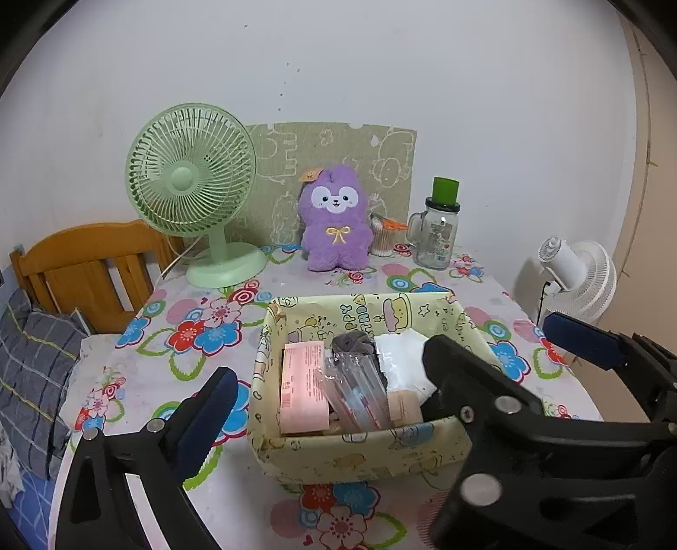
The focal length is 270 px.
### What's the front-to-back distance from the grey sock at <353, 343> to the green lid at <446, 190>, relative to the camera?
My estimate is 9.2 inches.

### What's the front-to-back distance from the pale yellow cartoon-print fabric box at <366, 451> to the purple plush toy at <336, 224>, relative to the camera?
My estimate is 14.1 inches.

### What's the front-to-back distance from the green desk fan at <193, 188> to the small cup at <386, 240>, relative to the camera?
My estimate is 9.2 inches.

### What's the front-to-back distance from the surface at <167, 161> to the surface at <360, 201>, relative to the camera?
My estimate is 8.6 inches.

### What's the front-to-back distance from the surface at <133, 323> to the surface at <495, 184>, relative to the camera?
My estimate is 9.6 inches.

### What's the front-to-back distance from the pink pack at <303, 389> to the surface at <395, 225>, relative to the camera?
My estimate is 12.6 inches.

